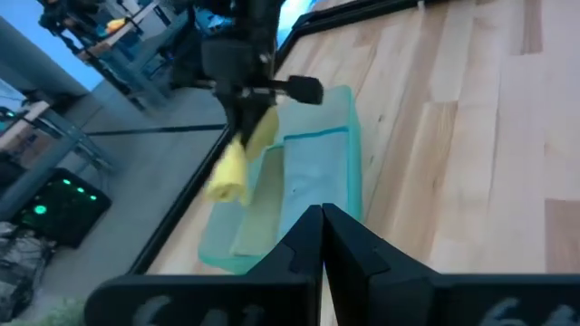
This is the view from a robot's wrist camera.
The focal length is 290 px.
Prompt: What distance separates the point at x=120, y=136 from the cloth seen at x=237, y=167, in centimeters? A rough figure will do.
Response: 374cm

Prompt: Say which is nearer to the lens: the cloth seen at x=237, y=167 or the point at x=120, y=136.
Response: the cloth seen at x=237, y=167

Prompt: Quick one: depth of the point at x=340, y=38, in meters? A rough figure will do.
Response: 0.66m

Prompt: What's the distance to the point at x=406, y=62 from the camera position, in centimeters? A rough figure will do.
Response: 50cm

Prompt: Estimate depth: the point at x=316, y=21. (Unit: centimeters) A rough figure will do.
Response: 73cm

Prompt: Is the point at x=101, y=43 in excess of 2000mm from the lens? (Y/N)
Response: Y

